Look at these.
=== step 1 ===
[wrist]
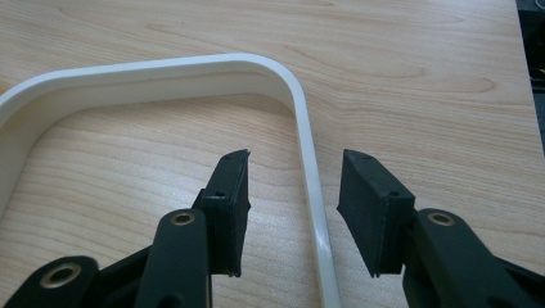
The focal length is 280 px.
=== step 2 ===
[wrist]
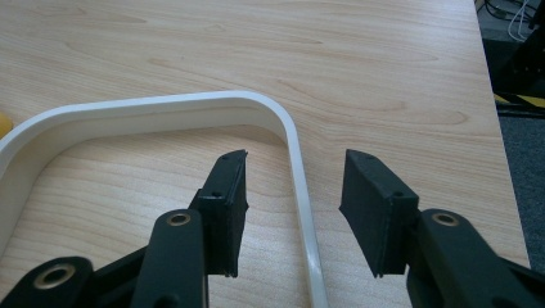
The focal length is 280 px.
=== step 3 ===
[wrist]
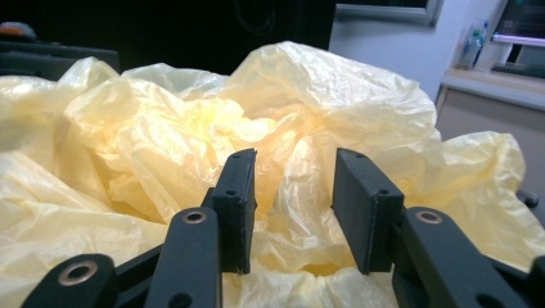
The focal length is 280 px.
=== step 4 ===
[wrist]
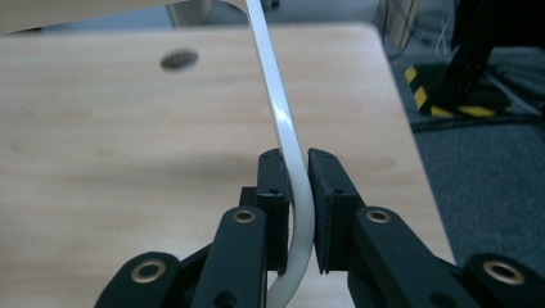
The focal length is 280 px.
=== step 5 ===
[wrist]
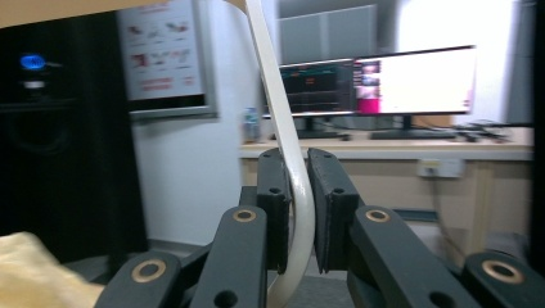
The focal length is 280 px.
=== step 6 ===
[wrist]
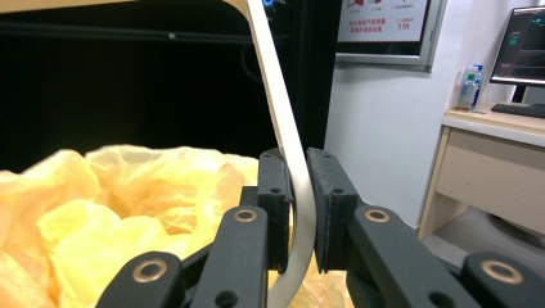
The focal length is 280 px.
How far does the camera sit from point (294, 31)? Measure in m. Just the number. 1.522
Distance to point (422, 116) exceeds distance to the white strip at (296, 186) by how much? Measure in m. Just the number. 1.283
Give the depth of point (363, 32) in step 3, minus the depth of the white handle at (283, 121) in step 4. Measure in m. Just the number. 1.420
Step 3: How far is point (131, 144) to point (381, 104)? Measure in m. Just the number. 0.123
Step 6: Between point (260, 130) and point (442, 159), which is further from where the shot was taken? point (260, 130)
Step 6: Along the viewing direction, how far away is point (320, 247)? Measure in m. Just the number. 0.083
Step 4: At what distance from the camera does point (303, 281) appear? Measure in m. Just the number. 0.170
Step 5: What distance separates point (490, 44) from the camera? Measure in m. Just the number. 1.676
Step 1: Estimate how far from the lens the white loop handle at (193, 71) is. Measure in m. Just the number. 0.164
